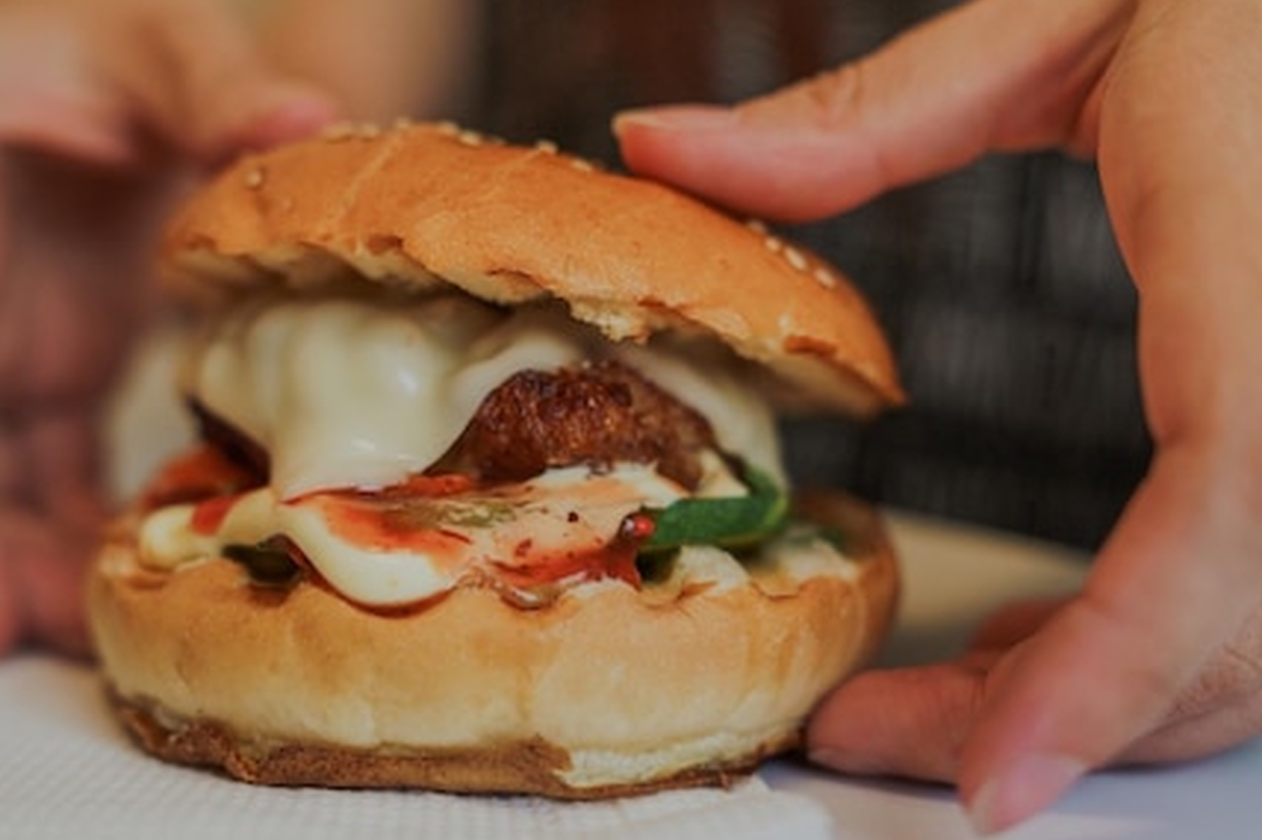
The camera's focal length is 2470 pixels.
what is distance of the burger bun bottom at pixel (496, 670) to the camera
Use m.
0.330 m from the camera.
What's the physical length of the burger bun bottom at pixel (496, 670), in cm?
10.5 cm, roughly.
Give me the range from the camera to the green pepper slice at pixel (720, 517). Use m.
The camera is 0.358 m from the green pepper slice at pixel (720, 517).
